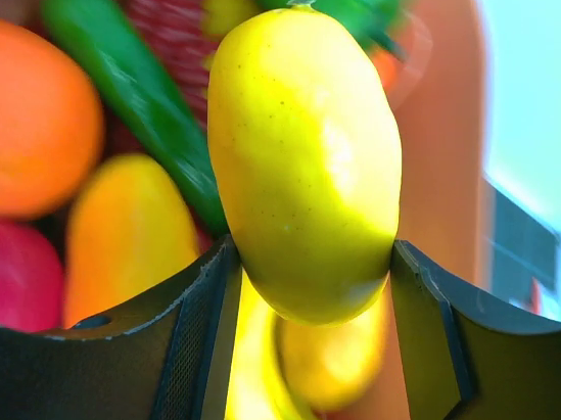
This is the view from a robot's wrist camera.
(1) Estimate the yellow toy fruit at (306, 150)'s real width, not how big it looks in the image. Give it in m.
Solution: 0.056 metres
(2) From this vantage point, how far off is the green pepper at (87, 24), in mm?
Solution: 169 millimetres
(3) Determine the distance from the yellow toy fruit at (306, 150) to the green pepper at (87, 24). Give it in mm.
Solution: 132 millimetres
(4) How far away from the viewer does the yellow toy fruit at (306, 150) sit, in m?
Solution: 0.103 metres
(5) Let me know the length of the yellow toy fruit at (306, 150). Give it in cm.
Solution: 10.1 centimetres
